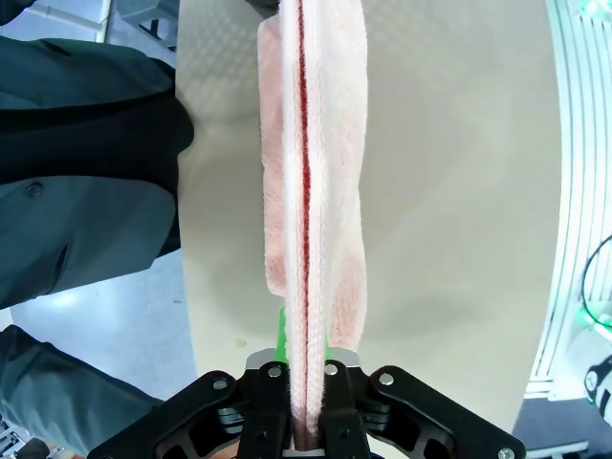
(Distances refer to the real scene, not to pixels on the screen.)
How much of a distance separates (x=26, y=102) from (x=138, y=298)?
1660 millimetres

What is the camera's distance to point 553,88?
14.69 inches

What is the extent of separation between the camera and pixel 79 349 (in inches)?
77.79

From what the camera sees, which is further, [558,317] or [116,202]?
[558,317]

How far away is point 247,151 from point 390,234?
0.794 feet

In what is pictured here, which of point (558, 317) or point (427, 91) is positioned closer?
point (427, 91)

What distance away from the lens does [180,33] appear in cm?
49.2

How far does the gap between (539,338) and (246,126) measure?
56.3 centimetres

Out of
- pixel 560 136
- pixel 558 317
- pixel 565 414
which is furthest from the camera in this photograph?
pixel 565 414

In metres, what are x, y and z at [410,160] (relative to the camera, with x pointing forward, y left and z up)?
(0.448, -0.144, 0.102)

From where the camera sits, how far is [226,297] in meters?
0.557

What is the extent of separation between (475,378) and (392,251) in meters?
0.256

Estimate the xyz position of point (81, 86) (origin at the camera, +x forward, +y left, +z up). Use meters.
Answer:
(0.329, 0.268, 0.179)

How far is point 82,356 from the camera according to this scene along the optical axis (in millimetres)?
1977

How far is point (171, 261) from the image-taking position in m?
1.616

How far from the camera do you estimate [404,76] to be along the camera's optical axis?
42.7 centimetres

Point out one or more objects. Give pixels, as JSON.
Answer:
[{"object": "towel", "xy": [312, 190]}]

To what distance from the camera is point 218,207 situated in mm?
531
